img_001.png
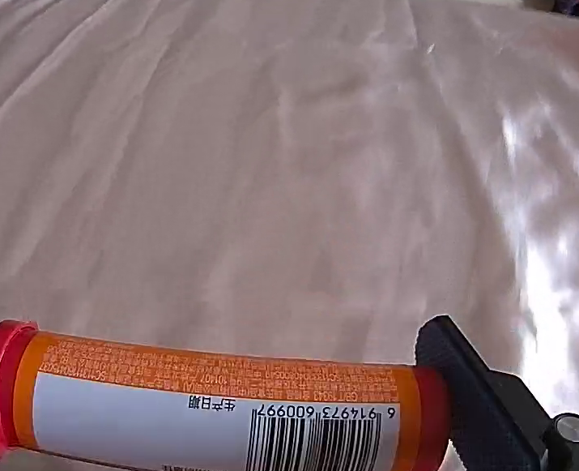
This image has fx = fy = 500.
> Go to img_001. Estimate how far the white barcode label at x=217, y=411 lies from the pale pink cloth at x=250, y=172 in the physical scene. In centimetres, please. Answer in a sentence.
A straight line from the pale pink cloth at x=250, y=172 to the white barcode label at x=217, y=411 would be 23.7 centimeters long.
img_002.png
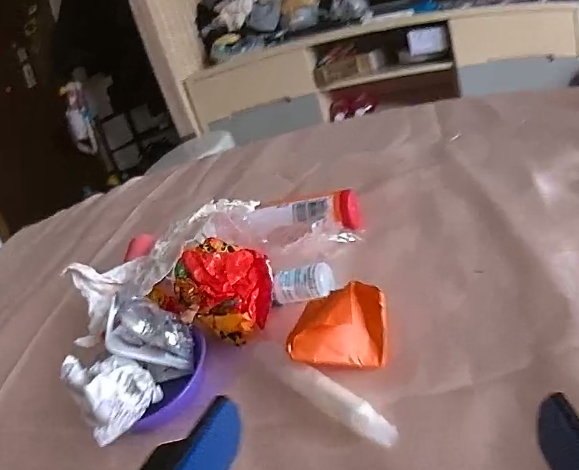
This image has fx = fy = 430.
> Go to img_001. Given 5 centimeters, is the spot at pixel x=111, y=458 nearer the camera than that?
no
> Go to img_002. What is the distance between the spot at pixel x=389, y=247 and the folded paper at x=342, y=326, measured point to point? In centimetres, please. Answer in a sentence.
Between the spot at pixel x=389, y=247 and the folded paper at x=342, y=326, the distance is 9.1 centimeters.
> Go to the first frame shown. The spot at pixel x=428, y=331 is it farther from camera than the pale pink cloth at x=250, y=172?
no
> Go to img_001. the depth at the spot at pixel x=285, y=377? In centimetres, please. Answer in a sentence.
The spot at pixel x=285, y=377 sits 9.6 centimeters from the camera.
